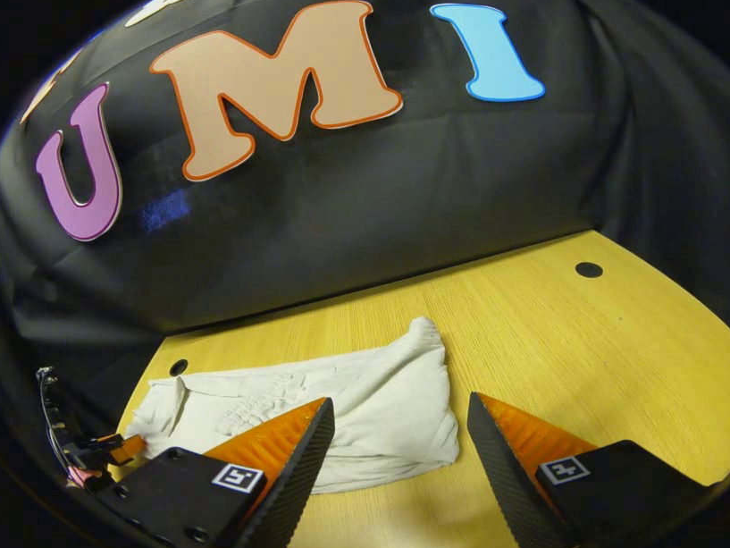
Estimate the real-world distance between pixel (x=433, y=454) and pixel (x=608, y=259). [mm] 515 millimetres
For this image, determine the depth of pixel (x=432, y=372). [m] 0.300 metres
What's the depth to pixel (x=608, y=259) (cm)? 41.3 centimetres
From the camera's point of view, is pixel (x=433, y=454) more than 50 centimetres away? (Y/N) N
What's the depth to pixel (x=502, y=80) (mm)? 343 millimetres
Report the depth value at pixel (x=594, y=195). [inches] 18.1 inches
